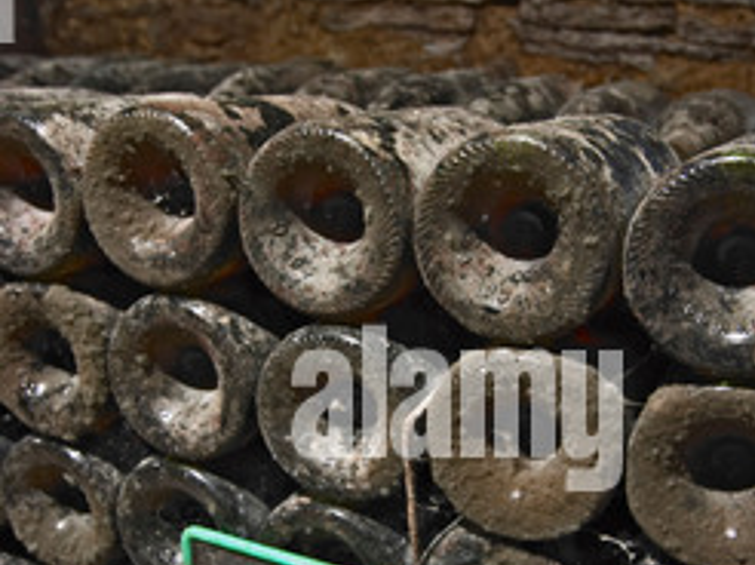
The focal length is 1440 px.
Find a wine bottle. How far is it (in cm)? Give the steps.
Pixel: (532, 222)
Edges: (443, 305), (646, 127)
Apparent size = sqrt((646 - 443)^2 + (305 - 127)^2) = 270 px
True size ≈ 11.0 cm
Depth = focal length * true size / apparent size = 1440 * 11.0 / 270 = 58.7 cm
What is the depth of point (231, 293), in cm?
67.2
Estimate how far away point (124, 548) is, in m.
0.747
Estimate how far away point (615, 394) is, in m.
0.590
